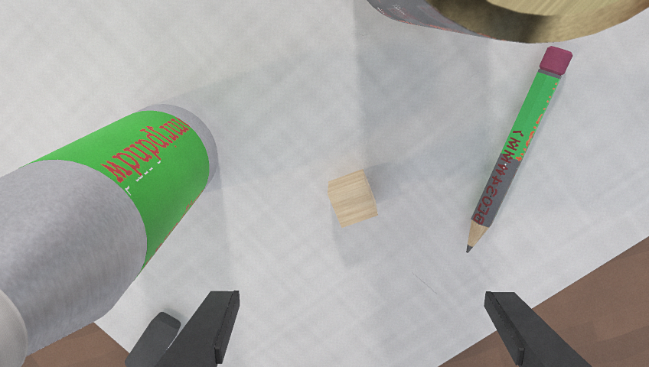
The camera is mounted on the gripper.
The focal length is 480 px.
* **greater camera distance (the bottle at [93, 222], the cube at [352, 198]):** The cube
* **distance from the plug at [154, 341] to the cube at [352, 198]:** 12.8 centimetres
* **the pencil at [518, 141] depth value:** 20.0 centimetres
* **spatial distance the pencil at [518, 141] to point [153, 283]:** 18.4 centimetres
* **distance from camera to the plug at [154, 341]:** 24.3 centimetres
* **range to point [118, 343]:** 25.4 centimetres
* **point [60, 60] camera range:** 20.5 centimetres
